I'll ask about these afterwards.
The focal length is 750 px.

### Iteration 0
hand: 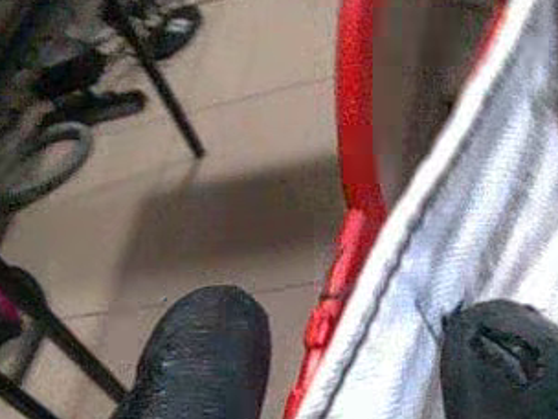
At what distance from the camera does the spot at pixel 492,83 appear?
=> 4.7 inches
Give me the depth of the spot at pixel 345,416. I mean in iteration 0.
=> 3.3 inches
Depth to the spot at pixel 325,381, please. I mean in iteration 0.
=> 3.4 inches

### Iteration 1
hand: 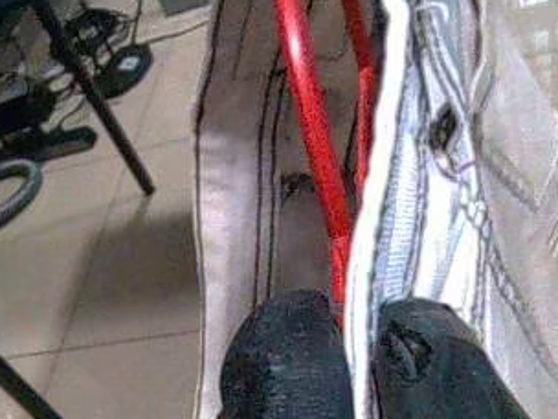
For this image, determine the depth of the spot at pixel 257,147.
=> 5.8 inches
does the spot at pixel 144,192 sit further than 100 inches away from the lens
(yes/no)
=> no
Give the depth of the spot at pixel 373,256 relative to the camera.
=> 3.4 inches
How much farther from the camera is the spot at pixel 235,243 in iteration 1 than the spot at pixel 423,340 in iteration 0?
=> 2.1 inches
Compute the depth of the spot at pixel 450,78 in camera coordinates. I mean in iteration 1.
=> 4.3 inches
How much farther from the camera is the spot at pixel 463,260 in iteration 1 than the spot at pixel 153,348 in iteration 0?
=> 0.9 inches
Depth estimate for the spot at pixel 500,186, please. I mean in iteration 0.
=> 4.6 inches
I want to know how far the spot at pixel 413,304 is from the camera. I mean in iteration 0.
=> 3.8 inches
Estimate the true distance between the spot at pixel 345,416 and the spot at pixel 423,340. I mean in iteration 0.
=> 0.6 inches
